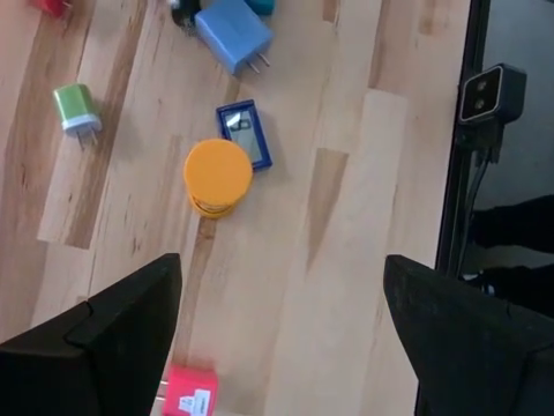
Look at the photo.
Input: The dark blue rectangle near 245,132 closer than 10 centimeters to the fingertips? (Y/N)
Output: N
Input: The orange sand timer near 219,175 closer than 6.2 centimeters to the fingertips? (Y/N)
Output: N
